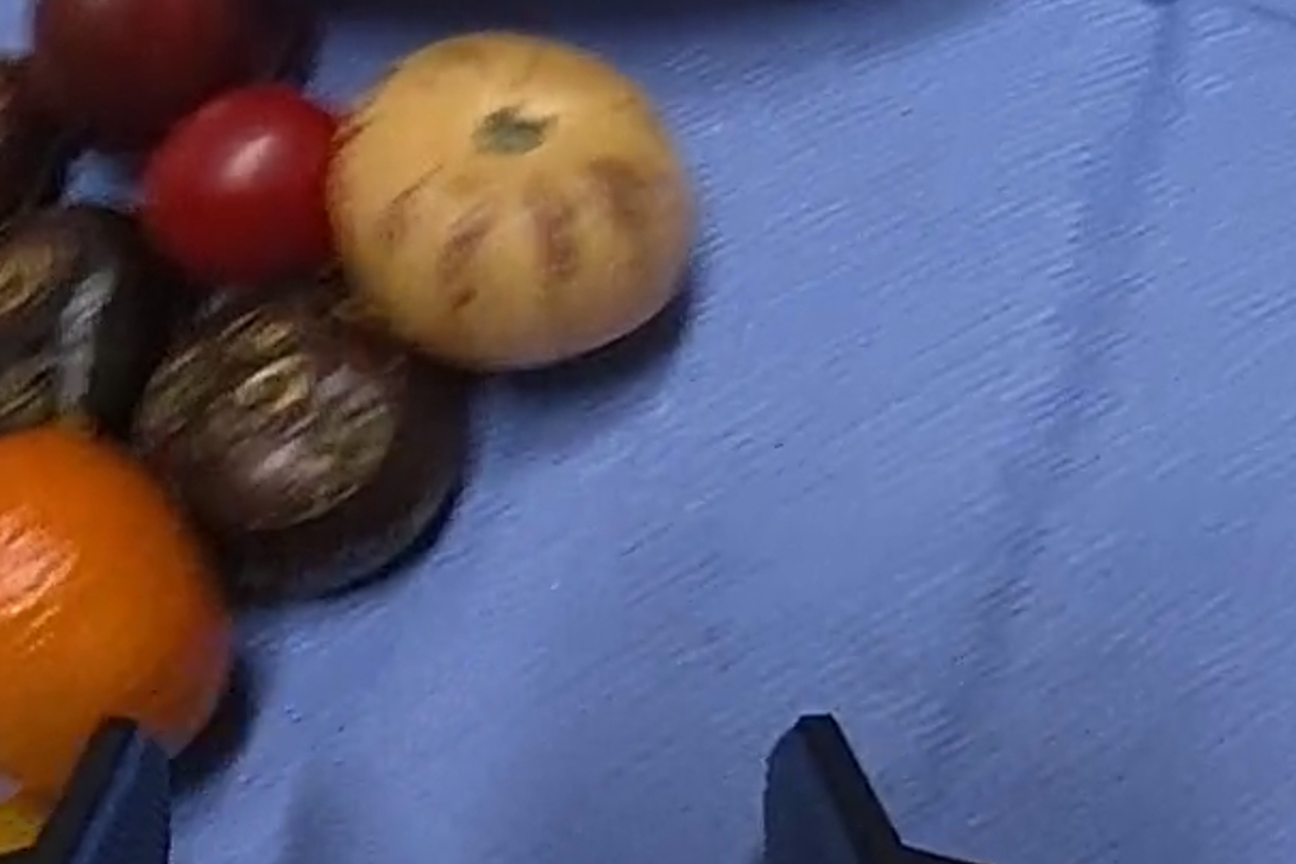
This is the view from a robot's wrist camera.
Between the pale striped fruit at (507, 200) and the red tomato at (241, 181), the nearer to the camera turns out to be the pale striped fruit.
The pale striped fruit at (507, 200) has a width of 4cm.
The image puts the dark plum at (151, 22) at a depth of 18cm.
